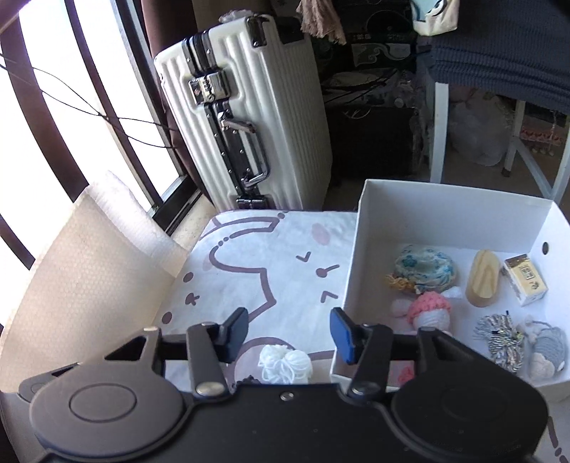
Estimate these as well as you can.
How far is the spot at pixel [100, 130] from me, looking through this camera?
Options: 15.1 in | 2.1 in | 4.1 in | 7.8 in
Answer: 15.1 in
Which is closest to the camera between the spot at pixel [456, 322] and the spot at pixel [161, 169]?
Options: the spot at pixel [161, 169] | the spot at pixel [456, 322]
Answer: the spot at pixel [456, 322]
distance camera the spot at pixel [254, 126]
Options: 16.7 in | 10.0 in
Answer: 16.7 in
